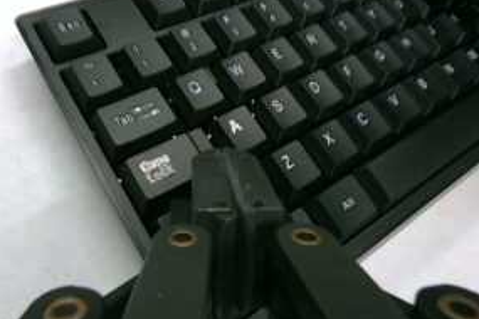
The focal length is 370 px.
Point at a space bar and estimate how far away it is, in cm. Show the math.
Pixel: (407, 165)
Opposite edges: (442, 114), (466, 148)
Apparent span = √((466 - 442)² + (148 - 114)²) = 42 px
True span ≈ 1.6 cm
Depth = focal length · true span / apparent span = 370 · 1.6 / 42 = 14.1 cm
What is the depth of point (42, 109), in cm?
13.2
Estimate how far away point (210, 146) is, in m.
0.12
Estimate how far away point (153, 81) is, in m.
0.12
